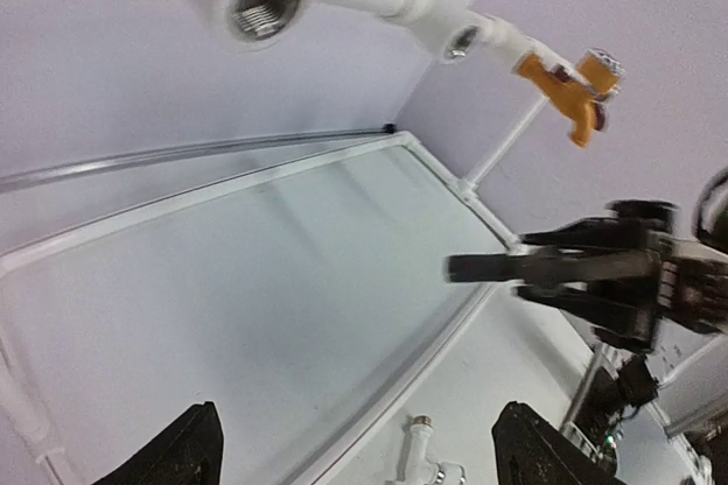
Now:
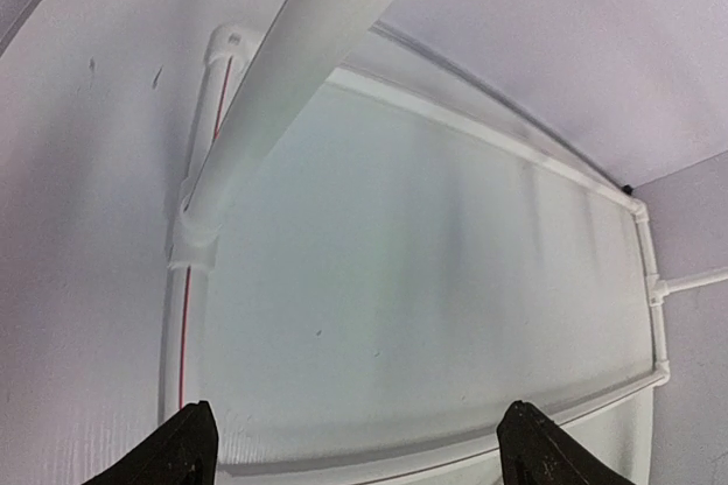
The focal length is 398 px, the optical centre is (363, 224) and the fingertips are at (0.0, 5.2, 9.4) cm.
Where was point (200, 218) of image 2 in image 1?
[23, 421]
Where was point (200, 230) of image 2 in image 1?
[33, 427]
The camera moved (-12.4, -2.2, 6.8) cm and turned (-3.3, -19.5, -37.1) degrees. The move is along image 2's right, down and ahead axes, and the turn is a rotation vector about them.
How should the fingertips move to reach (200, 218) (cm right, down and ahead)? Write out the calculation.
In image 1: (23, 421)
Lens distortion: too large to triangulate
Depth by eye ≈ 23.0 cm
Right of the camera ≈ -10.0 cm
Down from the camera ≈ -0.4 cm
Offset = (right, down, depth) − fingertips = (-10.0, -0.4, 23.0) − (0.0, 5.2, 9.4) = (-10.0, -5.6, 13.6) cm
Would closing now pinch that exact spot? no
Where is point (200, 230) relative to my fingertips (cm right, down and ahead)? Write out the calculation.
In image 1: (33, 427)
Lens distortion: too large to triangulate
Depth by eye ≈ 24.3 cm
Right of the camera ≈ -10.6 cm
Down from the camera ≈ 0.4 cm
Offset = (right, down, depth) − fingertips = (-10.6, 0.4, 24.3) − (0.0, 5.2, 9.4) = (-10.6, -4.8, 14.9) cm
Would closing now pinch that exact spot? no
